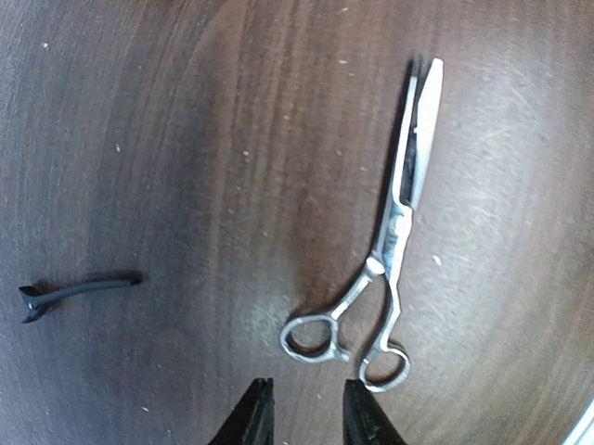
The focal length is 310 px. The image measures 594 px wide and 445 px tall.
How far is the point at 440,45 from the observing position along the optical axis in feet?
0.361

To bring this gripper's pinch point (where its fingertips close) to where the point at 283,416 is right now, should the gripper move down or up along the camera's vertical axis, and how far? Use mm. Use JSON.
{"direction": "down", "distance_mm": 48}

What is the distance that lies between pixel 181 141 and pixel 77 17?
12.6 centimetres

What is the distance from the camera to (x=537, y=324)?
4.88 inches

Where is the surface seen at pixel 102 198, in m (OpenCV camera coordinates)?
(-0.108, -0.017, 0.142)

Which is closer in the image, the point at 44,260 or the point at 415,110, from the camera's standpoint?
the point at 415,110

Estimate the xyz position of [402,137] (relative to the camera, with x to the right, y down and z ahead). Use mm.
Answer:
(40, -38, 120)

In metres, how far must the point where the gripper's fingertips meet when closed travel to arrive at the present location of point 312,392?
0.059

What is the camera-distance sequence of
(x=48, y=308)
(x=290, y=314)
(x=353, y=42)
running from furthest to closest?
1. (x=48, y=308)
2. (x=290, y=314)
3. (x=353, y=42)

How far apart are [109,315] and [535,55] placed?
0.265 metres

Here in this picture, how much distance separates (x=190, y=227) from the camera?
138 millimetres

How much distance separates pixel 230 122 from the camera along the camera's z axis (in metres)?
0.127

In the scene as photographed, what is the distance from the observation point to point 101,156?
0.454ft

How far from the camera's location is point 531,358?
127 mm

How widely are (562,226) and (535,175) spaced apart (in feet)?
0.100

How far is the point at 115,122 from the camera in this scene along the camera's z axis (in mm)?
134

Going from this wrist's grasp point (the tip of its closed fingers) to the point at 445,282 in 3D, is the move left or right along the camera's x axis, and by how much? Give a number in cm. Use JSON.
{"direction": "right", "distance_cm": 6.1}

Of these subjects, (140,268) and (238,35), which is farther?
(140,268)

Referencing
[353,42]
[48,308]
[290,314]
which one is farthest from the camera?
[48,308]

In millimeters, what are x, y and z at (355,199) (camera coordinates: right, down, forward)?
(21, -13, 126)

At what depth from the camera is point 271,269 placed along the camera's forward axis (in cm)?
13.6

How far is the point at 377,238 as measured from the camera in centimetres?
12.8

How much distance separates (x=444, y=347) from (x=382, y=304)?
0.039 metres

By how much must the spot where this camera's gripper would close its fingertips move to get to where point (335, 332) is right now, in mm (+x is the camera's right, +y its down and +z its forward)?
(13, -7, 44)

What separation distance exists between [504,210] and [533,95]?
0.057 metres

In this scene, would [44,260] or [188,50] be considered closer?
[188,50]

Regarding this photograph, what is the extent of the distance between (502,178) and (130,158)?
0.175 metres
